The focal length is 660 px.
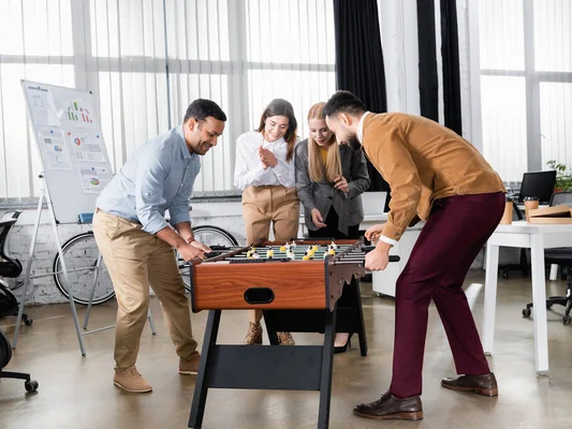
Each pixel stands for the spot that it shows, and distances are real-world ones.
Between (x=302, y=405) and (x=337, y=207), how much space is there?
1.34 metres

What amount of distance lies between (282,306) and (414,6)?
563 cm

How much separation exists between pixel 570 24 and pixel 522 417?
6.37 meters

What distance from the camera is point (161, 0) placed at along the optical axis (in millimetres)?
6343

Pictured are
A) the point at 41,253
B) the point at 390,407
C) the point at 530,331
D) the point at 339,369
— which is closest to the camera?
the point at 390,407

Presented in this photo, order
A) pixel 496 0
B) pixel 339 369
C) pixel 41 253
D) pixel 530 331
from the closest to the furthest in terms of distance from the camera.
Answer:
pixel 339 369 < pixel 530 331 < pixel 41 253 < pixel 496 0

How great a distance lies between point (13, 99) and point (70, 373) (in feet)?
10.9

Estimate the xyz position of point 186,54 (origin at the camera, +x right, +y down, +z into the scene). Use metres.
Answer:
(-0.98, -1.57, 6.43)

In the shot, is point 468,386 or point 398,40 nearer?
point 468,386

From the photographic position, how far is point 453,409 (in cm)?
284

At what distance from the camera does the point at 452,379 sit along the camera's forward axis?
317cm

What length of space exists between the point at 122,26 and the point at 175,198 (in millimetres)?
3407

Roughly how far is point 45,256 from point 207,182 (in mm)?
1682

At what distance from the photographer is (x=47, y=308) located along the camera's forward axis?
5996mm

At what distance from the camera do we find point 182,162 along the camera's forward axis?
127 inches

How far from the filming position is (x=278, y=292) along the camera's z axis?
2.39 metres

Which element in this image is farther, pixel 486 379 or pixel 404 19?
pixel 404 19

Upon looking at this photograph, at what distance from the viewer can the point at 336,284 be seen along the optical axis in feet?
8.09

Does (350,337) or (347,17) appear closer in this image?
(350,337)

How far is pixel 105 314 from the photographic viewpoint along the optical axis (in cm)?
562

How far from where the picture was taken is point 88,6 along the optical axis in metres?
6.20

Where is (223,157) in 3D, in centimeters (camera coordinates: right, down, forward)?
(-62, -58, 658)

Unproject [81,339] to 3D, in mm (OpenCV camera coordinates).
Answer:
(-1283, 783, 4113)
